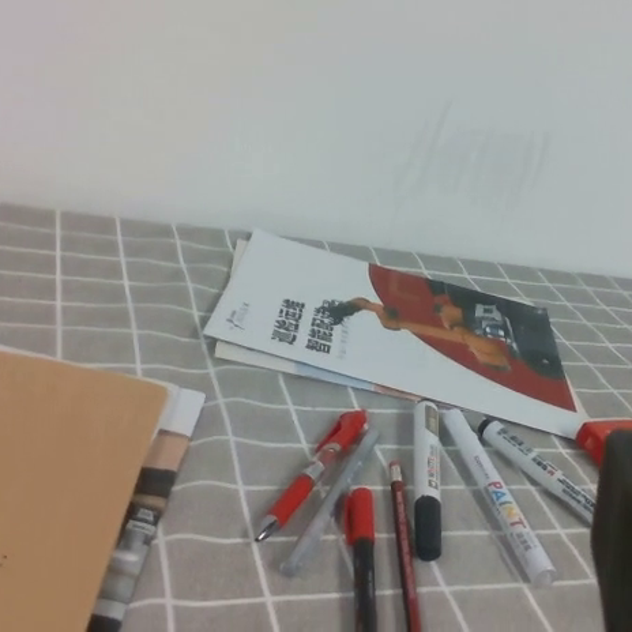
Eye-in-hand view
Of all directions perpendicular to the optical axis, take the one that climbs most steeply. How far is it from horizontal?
62 degrees.
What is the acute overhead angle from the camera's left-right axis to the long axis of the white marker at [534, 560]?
77 degrees.
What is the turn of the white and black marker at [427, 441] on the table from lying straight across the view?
84 degrees.
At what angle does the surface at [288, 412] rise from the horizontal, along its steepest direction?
0 degrees.
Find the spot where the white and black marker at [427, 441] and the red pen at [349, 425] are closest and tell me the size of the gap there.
1.2 inches.
